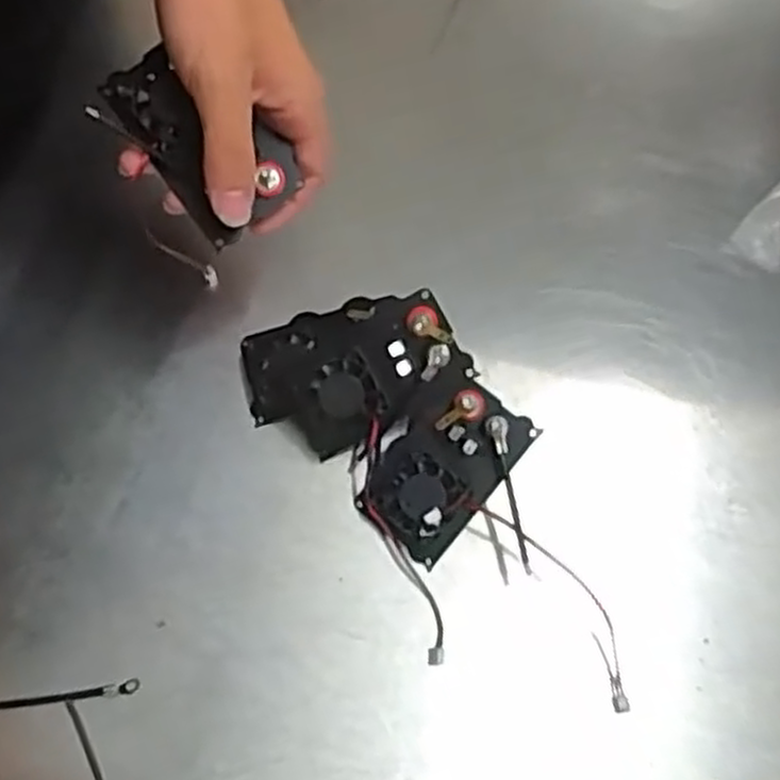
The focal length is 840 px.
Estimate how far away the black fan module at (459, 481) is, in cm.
43.8
